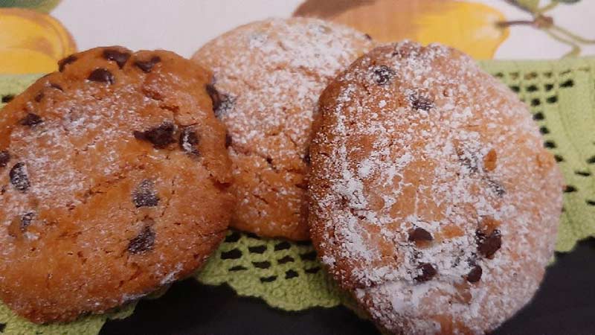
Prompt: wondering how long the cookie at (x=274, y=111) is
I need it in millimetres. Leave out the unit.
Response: 67

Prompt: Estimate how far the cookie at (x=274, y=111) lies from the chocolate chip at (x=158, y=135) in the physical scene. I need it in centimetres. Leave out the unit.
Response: 3.7

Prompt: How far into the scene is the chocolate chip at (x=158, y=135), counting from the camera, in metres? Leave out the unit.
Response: 0.230

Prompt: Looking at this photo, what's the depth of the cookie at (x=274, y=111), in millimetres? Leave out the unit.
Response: 245

